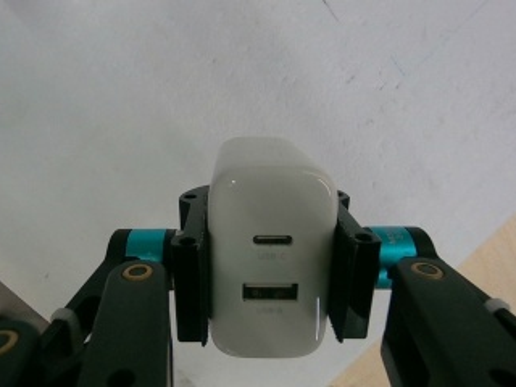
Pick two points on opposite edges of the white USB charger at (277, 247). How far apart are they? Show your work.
Real size ≈ 2.9 cm
Edges: (212, 247), (331, 247)
Size in pixels = 331 − 212 = 119 px
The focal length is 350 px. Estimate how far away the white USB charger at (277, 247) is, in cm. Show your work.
Distance = focal length × real size / size in pixels = 350 × 2.9 / 119 = 8.5 cm
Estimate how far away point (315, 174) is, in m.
0.08
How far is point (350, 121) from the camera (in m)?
0.20
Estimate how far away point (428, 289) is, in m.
0.06
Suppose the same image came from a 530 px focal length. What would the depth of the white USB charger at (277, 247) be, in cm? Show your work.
Distance = focal length × real size / size in pixels = 530 × 2.9 / 119 = 12.9 cm
